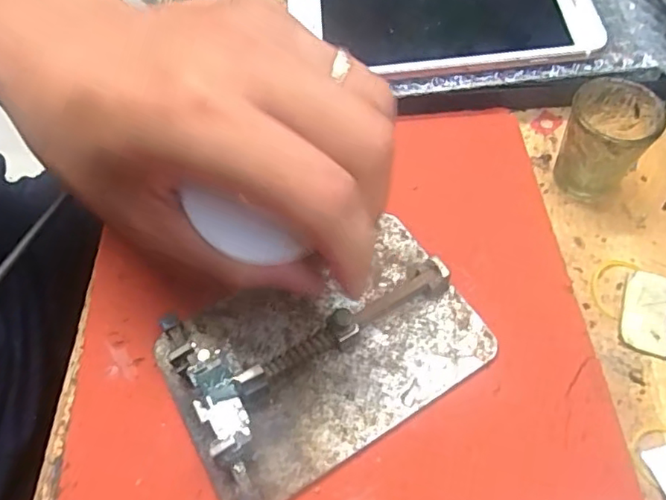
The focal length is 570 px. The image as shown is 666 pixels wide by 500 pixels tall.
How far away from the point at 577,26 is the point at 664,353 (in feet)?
0.52

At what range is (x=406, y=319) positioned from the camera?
234 millimetres

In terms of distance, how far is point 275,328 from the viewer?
9.26 inches

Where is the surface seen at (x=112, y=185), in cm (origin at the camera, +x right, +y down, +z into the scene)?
(-6.8, -2.0, 17.6)

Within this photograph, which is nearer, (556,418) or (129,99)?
(129,99)

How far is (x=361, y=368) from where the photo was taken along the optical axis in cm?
22.6

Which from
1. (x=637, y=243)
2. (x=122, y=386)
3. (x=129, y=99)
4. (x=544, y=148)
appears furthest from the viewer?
(x=544, y=148)

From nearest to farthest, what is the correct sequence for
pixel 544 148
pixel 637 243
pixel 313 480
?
1. pixel 313 480
2. pixel 637 243
3. pixel 544 148

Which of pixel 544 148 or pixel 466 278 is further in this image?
pixel 544 148

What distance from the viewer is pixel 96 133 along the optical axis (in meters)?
0.17

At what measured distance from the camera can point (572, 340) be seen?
0.755 feet

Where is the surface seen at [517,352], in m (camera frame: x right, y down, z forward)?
(0.073, 0.040, 0.230)

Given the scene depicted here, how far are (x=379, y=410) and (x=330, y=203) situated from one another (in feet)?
0.31

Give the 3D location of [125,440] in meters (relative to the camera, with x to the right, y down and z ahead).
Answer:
(-0.078, 0.071, 0.220)

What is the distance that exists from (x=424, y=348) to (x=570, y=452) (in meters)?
0.06

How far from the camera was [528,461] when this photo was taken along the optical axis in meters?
0.21

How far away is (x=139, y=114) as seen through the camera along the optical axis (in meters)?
0.15

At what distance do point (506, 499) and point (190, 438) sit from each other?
115 mm

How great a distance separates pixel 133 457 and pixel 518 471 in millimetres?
139

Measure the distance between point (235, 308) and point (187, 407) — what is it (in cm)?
4.3

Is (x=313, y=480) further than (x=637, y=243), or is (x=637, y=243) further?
(x=637, y=243)

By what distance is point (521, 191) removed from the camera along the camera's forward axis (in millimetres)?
265

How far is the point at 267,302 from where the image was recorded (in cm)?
24.0
